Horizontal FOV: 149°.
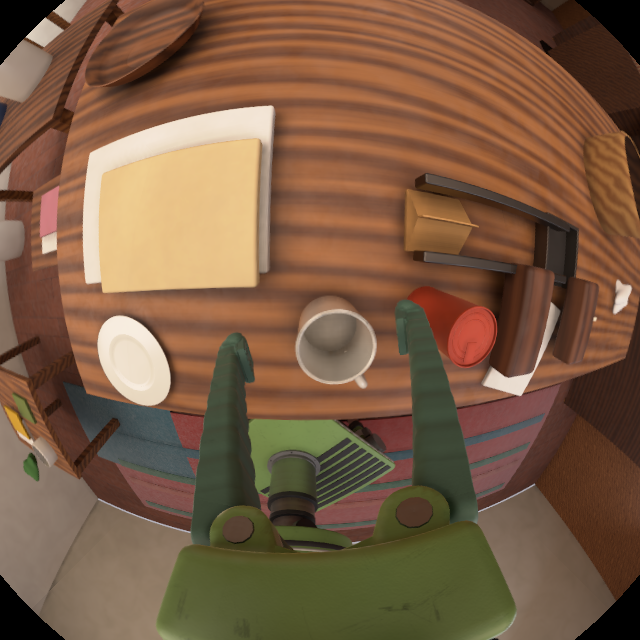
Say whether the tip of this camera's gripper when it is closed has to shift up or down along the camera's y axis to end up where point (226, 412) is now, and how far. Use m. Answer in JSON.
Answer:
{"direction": "down", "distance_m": 0.030}

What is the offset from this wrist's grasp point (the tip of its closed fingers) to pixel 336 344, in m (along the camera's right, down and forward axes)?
(0.022, 0.020, 0.124)

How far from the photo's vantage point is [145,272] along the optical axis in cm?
27.0

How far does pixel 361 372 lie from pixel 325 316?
0.334 feet

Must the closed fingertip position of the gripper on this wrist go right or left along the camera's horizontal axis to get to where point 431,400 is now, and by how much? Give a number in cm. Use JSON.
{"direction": "right", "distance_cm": 4.3}

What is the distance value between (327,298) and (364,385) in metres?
0.120

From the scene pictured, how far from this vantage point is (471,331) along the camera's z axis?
9.17 inches

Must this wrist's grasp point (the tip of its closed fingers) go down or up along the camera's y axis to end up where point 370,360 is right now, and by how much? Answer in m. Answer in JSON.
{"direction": "down", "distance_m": 0.031}

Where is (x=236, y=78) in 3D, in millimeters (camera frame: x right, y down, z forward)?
(-129, -373, 233)

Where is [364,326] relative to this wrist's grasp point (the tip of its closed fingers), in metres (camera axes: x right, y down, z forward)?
(0.052, -0.007, 0.061)

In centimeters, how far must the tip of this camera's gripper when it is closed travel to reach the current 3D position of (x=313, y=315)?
3.5

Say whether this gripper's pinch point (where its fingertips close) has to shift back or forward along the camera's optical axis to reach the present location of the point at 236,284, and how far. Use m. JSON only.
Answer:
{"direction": "forward", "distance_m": 0.051}

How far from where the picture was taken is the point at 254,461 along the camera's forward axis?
0.790 m

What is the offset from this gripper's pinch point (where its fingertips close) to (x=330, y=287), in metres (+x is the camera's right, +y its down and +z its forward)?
(0.013, -0.060, 0.105)

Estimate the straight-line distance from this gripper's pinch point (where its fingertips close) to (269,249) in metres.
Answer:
0.151

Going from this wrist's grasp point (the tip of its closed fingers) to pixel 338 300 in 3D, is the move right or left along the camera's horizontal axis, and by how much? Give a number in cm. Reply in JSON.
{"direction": "right", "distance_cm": 2.1}

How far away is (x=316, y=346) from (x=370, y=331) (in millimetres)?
113

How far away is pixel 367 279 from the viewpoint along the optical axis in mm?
338

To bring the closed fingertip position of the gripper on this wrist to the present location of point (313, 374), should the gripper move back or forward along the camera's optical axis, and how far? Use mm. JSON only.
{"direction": "forward", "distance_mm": 44}

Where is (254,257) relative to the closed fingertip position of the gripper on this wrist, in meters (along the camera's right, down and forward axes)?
(-0.079, -0.089, 0.044)
